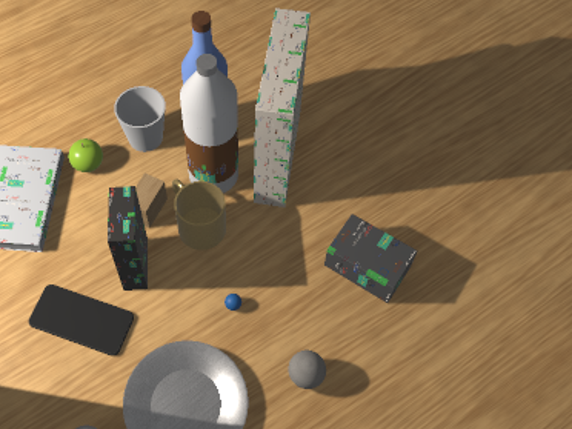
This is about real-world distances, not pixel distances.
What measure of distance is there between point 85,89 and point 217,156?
371 mm

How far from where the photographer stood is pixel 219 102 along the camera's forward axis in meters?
1.145

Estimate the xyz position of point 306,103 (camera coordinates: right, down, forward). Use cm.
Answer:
(3.9, -20.8, 146.1)

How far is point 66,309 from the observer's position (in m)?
1.236

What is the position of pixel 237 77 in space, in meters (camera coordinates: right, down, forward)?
(-0.093, -0.264, 1.484)

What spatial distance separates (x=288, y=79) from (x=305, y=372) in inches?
17.00

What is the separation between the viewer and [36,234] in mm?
1274

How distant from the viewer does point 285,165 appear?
4.046ft

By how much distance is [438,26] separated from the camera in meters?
1.565

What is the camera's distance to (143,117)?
55.31 inches

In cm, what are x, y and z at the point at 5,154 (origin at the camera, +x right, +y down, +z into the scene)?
(-50.0, -10.6, 134.6)

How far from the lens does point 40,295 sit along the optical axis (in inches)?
49.04

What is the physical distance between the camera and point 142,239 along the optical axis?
1.217m

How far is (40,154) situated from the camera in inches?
53.12
